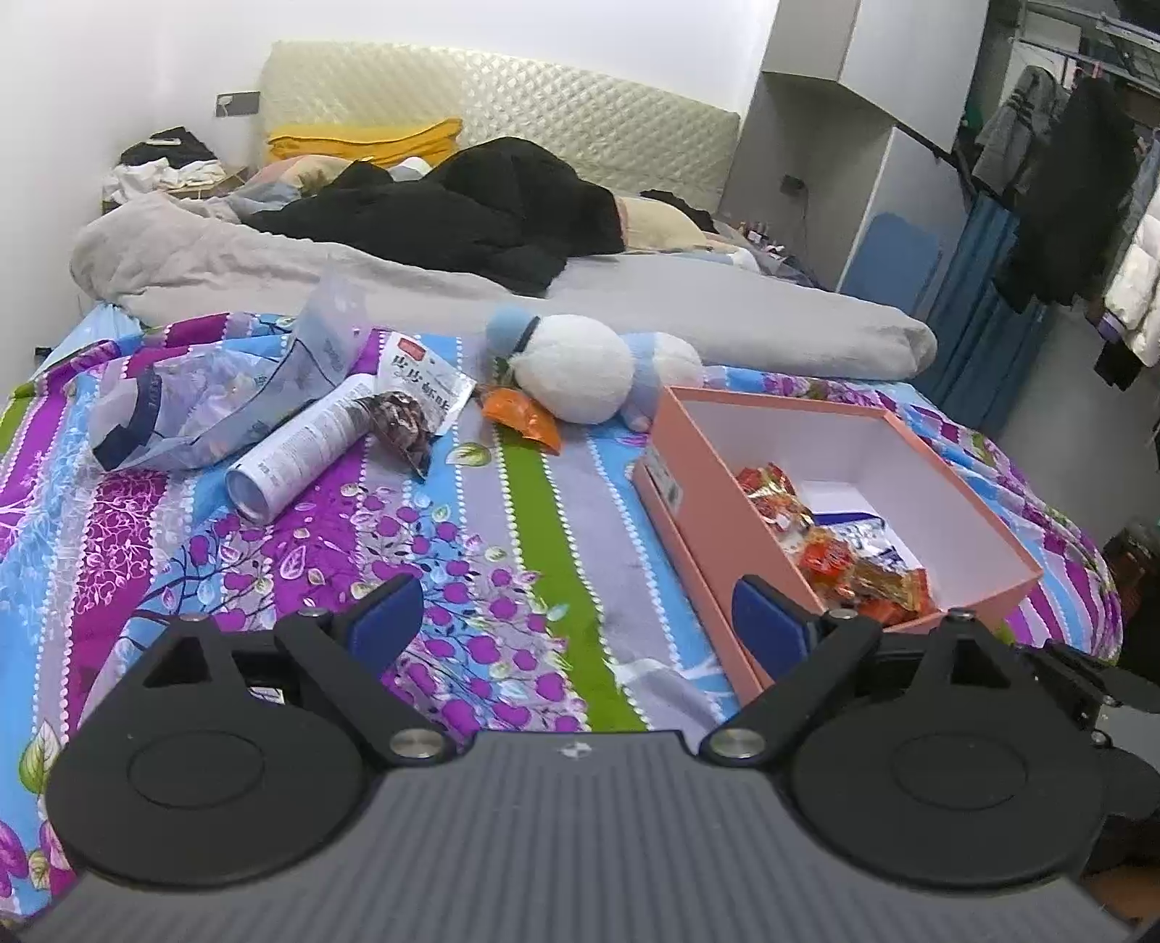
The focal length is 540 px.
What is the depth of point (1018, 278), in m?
1.22
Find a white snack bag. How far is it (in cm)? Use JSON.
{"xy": [425, 385], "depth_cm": 58.0}
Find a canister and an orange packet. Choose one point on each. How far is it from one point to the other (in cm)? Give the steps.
Canister: at (298, 447), depth ≈ 43.3 cm
Orange packet: at (524, 419), depth ≈ 58.7 cm
Offset in the image plane ≈ 19.1 cm
Depth offset = 58.7 - 43.3 = 15.4 cm
Straight-line distance = √(offset in the image plane² + depth offset²) = √(19.1² + 15.4²) = 24.5 cm
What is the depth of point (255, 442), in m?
0.44
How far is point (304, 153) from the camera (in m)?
1.39
